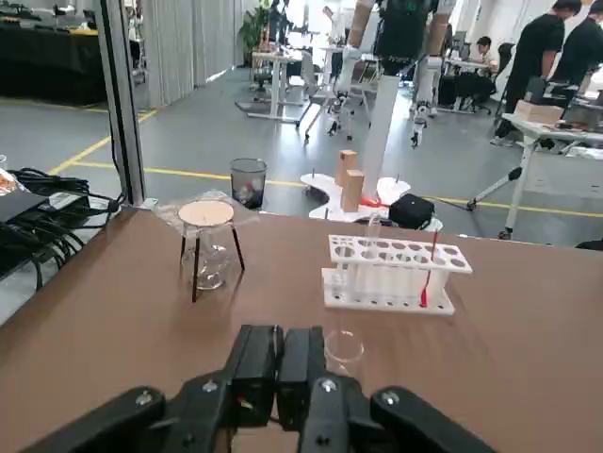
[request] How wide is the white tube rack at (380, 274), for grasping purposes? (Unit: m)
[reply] 0.117 m
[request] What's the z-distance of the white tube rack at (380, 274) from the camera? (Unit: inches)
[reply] 22.9 in
